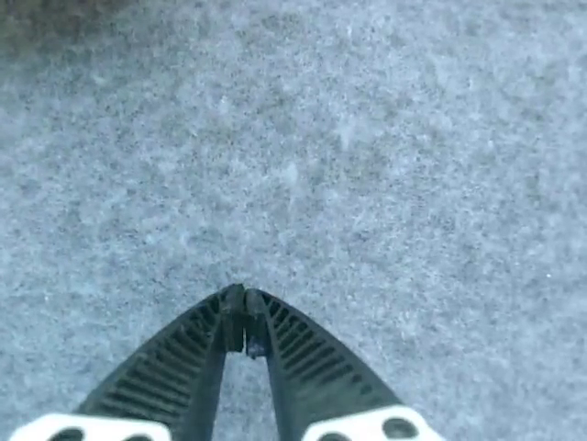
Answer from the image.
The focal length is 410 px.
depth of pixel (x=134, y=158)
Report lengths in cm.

15.2

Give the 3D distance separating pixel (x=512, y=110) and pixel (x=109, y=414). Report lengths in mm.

152

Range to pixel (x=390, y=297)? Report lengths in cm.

14.0

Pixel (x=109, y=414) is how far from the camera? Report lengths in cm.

8.4

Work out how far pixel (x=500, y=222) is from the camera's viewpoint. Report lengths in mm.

142

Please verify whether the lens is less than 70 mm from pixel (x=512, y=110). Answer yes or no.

no

